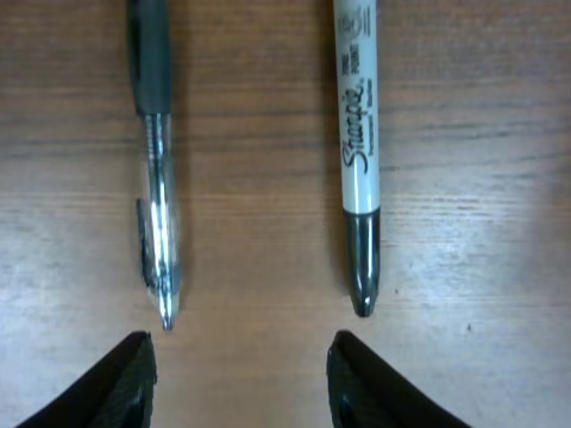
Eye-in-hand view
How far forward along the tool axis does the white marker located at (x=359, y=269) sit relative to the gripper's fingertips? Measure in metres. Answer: Approx. 0.048 metres.
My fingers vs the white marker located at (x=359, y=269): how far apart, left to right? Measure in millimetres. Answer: Estimate: 42 millimetres to the right.
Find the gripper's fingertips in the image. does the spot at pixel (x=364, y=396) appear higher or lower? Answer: The spot at pixel (x=364, y=396) is lower in the image.
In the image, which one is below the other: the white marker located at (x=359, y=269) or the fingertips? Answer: The fingertips appear below the white marker located at (x=359, y=269) in the image.
